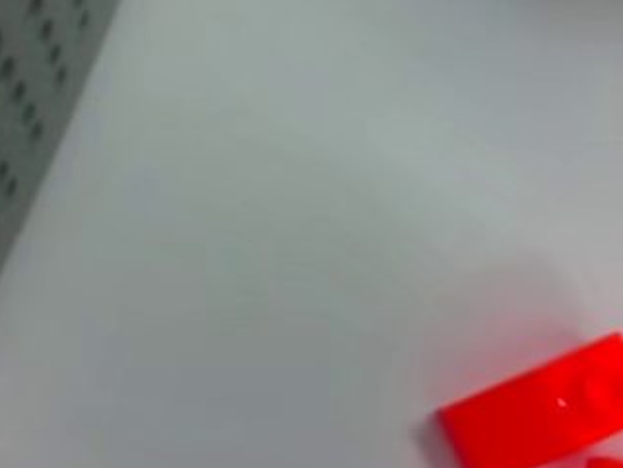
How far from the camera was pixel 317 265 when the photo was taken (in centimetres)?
22.7

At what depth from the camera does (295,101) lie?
9.18 inches

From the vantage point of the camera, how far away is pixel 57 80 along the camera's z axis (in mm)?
190

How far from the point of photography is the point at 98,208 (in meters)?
0.23

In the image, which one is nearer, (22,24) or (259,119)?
(22,24)

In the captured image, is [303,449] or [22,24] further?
[303,449]

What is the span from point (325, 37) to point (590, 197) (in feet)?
0.20

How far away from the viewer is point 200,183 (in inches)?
8.98

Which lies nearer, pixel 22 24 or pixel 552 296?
pixel 22 24

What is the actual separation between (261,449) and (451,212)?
0.06 meters

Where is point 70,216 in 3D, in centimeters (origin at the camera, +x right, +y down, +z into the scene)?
(-4.6, -0.3, 22.4)

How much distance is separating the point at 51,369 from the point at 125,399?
0.59 inches

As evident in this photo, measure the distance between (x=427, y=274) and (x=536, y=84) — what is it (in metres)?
0.04

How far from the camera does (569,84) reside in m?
0.24

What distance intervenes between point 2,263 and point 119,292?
1.00 inches

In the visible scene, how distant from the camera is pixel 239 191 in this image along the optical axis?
0.23 metres

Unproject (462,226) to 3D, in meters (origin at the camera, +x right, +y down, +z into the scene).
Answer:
(0.029, -0.002, 0.232)

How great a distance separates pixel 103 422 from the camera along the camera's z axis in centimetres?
21.8

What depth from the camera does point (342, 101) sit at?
0.768 ft

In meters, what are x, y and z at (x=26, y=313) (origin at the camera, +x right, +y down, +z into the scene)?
(-0.054, 0.015, 0.220)

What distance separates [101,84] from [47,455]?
0.07 meters
